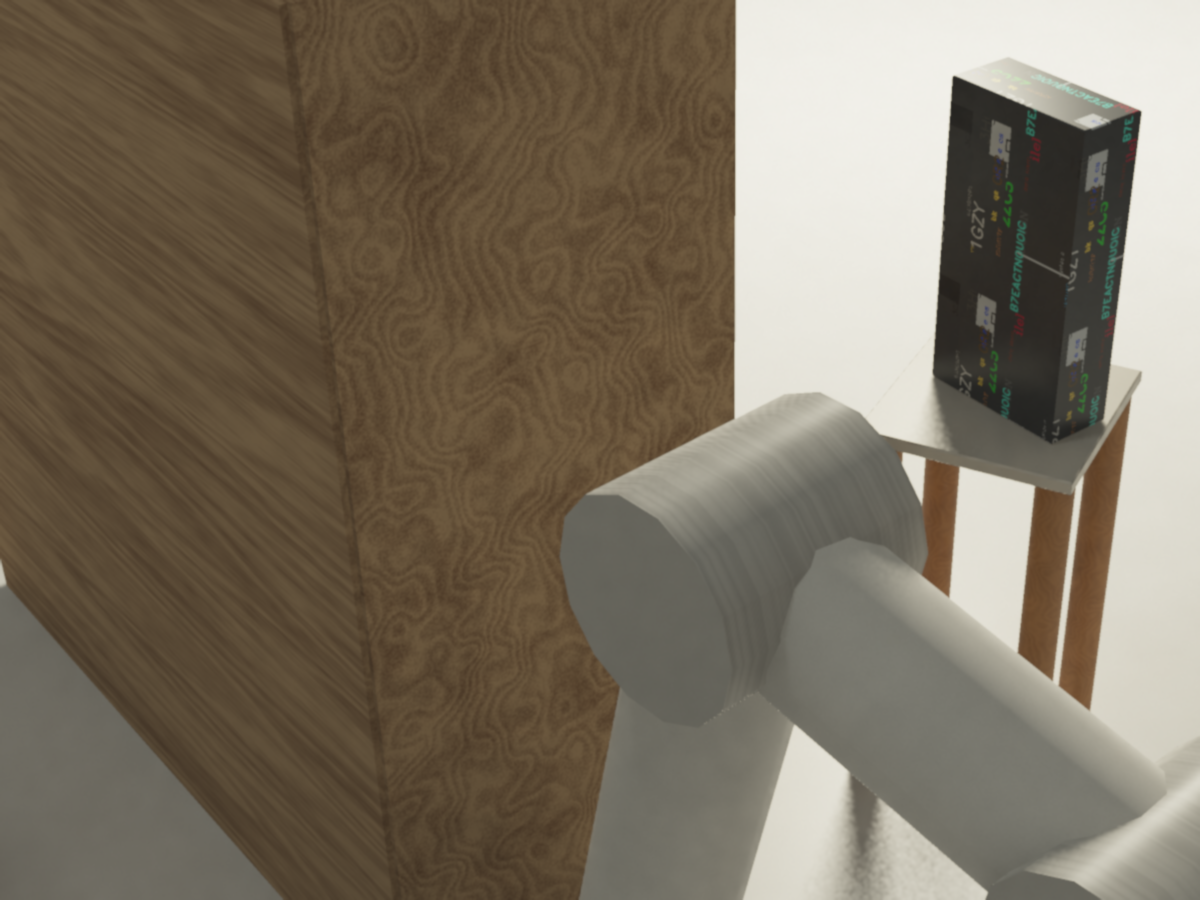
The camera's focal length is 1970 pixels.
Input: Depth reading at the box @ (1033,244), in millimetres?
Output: 982
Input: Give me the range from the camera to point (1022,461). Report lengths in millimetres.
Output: 1011
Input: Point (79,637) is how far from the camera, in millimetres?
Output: 1254
